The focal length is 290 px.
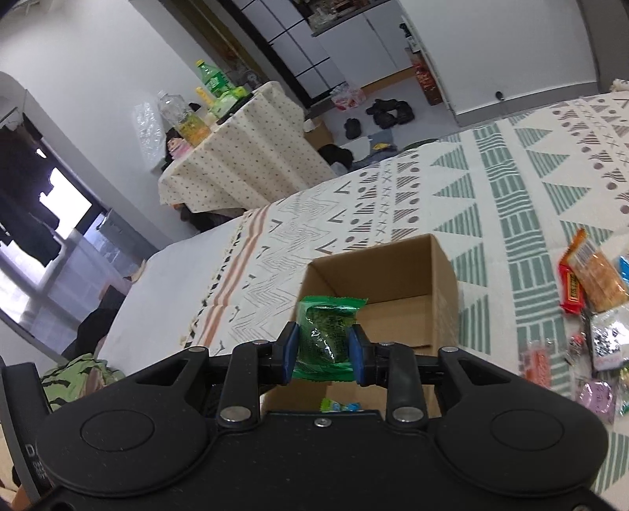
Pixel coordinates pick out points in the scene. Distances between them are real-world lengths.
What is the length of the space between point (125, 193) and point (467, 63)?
193.4 centimetres

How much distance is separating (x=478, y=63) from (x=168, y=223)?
1.91 metres

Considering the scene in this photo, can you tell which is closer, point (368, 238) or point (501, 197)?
point (501, 197)

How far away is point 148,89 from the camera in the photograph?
140.6 centimetres

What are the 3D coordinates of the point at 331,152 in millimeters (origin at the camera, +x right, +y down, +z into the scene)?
(51, -615, 1622)

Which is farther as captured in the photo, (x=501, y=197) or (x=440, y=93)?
(x=440, y=93)

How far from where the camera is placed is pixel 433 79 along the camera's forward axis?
1436mm

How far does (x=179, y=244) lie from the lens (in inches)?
42.29

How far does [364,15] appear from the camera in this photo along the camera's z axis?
5.890ft

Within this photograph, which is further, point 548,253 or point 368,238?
point 368,238

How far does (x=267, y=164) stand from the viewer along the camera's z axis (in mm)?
892

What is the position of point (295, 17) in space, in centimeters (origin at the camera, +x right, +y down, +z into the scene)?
(-27.2, -248.2, 224.7)

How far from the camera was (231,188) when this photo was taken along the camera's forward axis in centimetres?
86.5

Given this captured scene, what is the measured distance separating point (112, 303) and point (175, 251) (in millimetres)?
1750

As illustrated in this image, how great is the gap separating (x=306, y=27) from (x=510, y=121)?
289.2 cm

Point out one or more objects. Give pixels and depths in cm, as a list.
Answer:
- box (444,282): 24.9 cm
- side table (236,164): 84.6 cm
- green snack packet (328,314): 14.0 cm

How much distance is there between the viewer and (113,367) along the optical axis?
79.7 cm

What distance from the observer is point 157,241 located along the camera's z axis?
5.419 feet
